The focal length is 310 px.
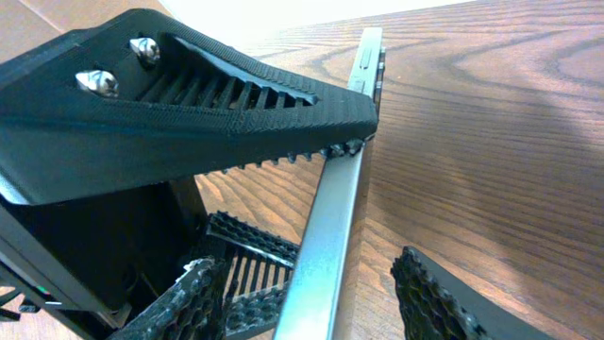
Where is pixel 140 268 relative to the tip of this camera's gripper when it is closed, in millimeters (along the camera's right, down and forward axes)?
(-55, 0, 11)

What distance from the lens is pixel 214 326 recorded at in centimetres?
8.2

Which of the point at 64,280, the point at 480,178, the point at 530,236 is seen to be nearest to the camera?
the point at 64,280

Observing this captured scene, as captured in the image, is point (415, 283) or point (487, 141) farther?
point (487, 141)

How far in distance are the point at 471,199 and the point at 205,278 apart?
23.4 cm

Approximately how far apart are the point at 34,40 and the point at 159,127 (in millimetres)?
807

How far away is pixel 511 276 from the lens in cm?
20.6

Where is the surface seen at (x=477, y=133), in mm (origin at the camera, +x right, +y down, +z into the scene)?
(160, -31, 274)

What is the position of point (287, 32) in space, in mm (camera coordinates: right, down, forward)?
(-23, -263, 592)

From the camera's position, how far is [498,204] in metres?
0.23

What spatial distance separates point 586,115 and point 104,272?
0.32 metres

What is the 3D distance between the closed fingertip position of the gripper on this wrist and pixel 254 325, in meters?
0.04

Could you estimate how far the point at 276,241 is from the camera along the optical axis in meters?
0.15

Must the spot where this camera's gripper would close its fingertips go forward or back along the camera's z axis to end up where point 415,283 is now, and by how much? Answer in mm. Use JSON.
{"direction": "back", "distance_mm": 20}

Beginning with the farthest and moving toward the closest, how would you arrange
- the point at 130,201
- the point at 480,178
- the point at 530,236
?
the point at 480,178 → the point at 530,236 → the point at 130,201

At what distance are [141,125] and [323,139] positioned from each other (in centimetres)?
3.4

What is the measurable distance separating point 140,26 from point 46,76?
3.1 centimetres

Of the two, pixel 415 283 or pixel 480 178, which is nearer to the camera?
pixel 415 283

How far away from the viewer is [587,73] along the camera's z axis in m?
0.25

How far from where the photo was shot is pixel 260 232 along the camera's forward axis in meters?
0.15

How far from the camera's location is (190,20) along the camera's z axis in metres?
0.80

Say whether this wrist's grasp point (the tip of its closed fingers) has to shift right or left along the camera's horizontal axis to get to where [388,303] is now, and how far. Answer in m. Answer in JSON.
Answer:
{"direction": "right", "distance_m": 0.070}

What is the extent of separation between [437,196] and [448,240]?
4.0 centimetres

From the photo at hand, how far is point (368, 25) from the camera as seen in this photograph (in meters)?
0.45

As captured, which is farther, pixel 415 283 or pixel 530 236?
pixel 530 236

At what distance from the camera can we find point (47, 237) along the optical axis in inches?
2.55

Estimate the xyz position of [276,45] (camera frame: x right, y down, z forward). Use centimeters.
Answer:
(-4.2, -23.5, 58.6)
